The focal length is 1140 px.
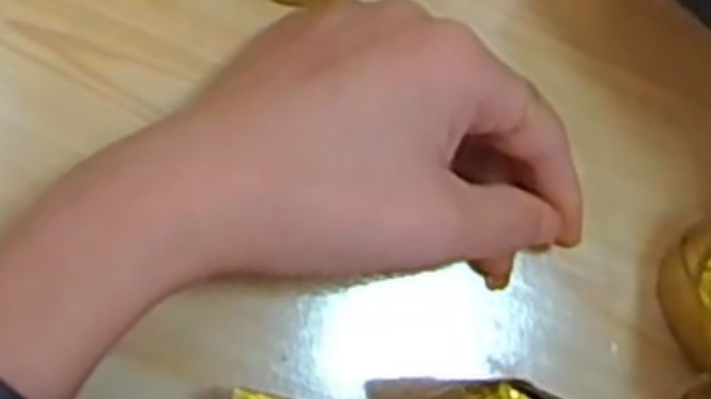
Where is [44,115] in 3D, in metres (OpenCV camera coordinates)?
(-0.086, -0.023, 0.313)

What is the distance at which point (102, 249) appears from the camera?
0.840ft

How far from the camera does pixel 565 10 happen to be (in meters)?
0.359

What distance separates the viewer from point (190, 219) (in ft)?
0.849

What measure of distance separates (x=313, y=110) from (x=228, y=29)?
0.072 m

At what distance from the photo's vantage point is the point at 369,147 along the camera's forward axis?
10.76 inches

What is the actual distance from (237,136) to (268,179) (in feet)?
0.042

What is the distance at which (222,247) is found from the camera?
0.864 ft

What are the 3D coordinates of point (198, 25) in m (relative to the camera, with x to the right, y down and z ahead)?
(-0.046, -0.051, 0.333)

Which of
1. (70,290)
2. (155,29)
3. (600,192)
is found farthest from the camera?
(600,192)

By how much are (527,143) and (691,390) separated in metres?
0.099

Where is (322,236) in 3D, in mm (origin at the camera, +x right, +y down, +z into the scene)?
(-8, 9, 271)

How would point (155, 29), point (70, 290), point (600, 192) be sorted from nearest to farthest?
point (70, 290) < point (155, 29) < point (600, 192)

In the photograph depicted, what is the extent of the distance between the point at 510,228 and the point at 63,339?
119mm

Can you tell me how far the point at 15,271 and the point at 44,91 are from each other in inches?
2.88

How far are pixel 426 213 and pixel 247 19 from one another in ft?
0.311

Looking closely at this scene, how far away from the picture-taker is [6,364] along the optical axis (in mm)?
248

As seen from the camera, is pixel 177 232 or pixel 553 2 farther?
pixel 553 2

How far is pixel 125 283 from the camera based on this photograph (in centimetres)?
25.2

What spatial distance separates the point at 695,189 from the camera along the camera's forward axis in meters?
0.362

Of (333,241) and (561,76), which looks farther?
(561,76)

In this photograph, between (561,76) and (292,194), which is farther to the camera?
(561,76)

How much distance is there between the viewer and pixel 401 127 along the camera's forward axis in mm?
277
